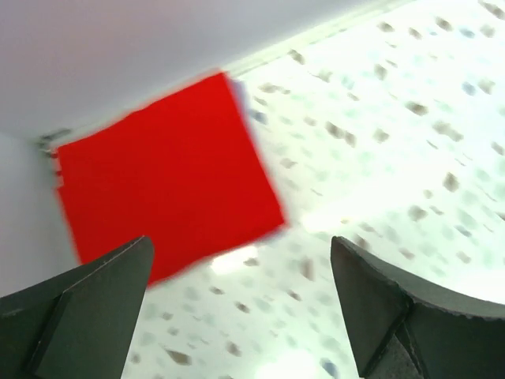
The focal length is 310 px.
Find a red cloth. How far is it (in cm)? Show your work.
Location: (174, 175)
Endpoints: (70, 228), (253, 149)
Span in the image = sqrt((253 - 70)**2 + (228 - 149)**2) = 199 px
Physical span ~ 25.4 cm
Distance = focal length * physical span / span in the image = 310 * 25.4 / 199 = 39.6 cm
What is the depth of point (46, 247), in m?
0.399
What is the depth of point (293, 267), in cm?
38.4
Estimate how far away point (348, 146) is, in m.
0.404
